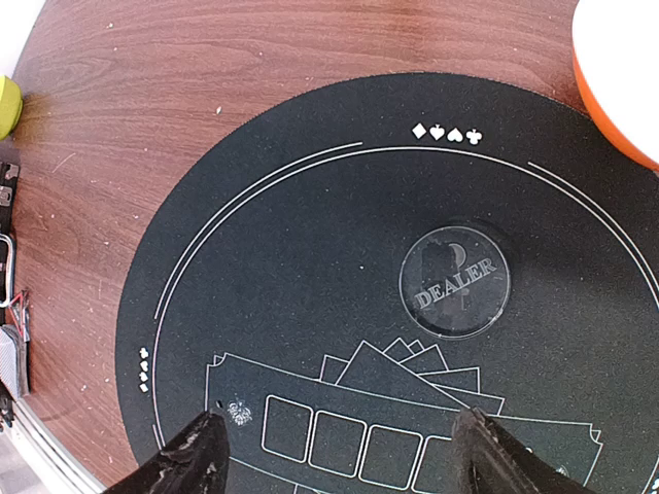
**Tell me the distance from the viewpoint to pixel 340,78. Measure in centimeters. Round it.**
21 centimeters

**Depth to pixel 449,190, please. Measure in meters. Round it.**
0.19 meters

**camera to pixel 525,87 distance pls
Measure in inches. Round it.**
7 inches

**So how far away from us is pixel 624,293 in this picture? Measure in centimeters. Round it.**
15 centimeters

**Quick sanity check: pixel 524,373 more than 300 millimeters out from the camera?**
nope

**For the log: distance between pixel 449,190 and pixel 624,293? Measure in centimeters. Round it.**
13 centimeters

